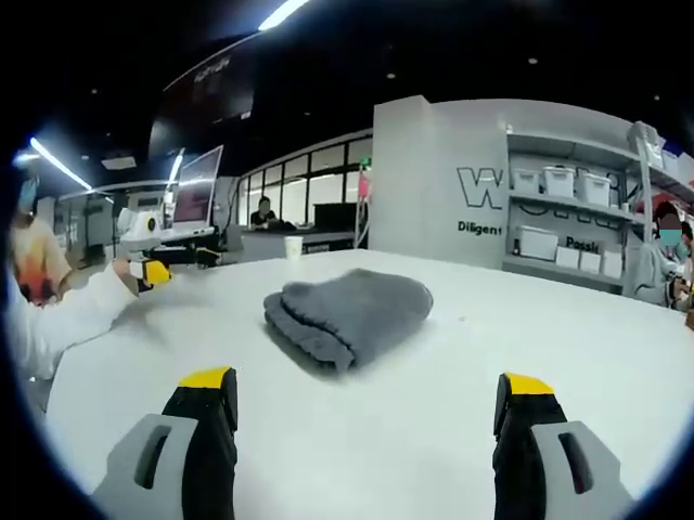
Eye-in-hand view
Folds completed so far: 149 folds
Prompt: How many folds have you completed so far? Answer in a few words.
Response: 149 folds

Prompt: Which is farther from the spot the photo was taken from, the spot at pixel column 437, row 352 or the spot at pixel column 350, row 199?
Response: The spot at pixel column 350, row 199.

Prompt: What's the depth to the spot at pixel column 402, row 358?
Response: 250 mm.

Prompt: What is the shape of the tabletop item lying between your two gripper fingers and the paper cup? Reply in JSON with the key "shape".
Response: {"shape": "roughly rectangular, with rounded edges"}

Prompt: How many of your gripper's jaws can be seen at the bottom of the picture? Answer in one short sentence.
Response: Two of my gripper's jaws can be seen.

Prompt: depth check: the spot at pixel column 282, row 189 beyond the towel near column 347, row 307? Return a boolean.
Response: True

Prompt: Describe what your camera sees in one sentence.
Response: A folded grey cloth lies on a white table in front of a gripper with yellow-tipped jaws, in a room with a dark ceiling, shelves of white bins and a few people in the background.

